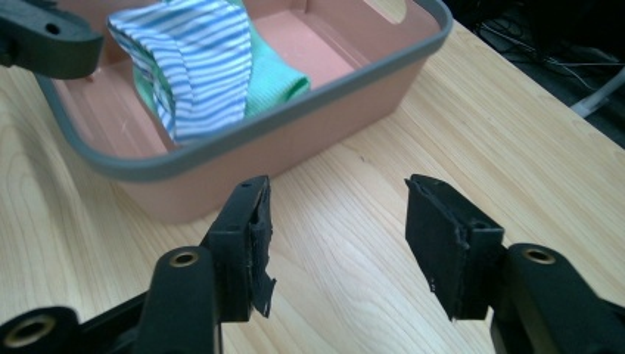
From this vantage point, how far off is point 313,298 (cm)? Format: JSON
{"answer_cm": 21.1}

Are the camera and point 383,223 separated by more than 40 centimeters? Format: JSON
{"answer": false}

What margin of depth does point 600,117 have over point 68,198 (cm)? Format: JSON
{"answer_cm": 113.6}

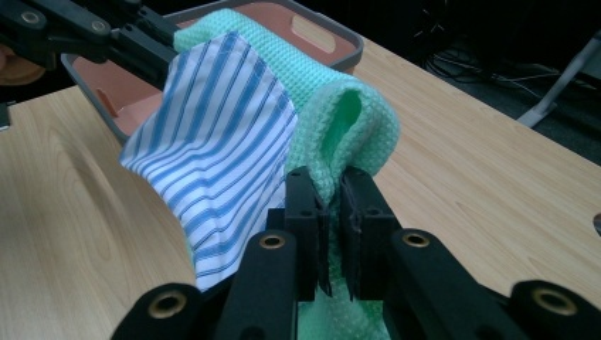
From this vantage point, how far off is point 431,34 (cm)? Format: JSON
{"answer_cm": 161.9}

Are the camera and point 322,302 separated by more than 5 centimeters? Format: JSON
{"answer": true}

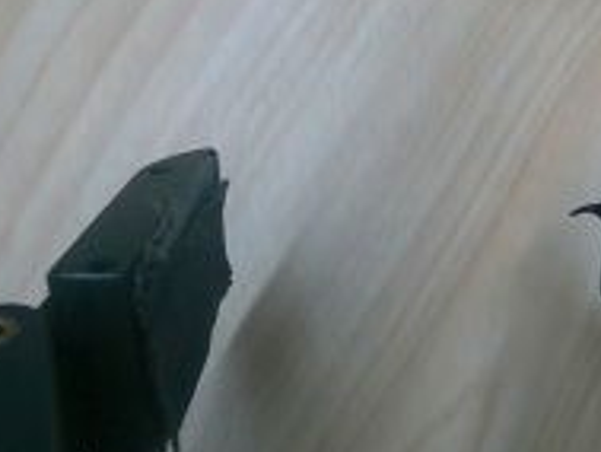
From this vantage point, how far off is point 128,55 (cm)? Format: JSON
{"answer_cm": 13.8}

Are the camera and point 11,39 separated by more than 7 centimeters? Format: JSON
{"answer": true}

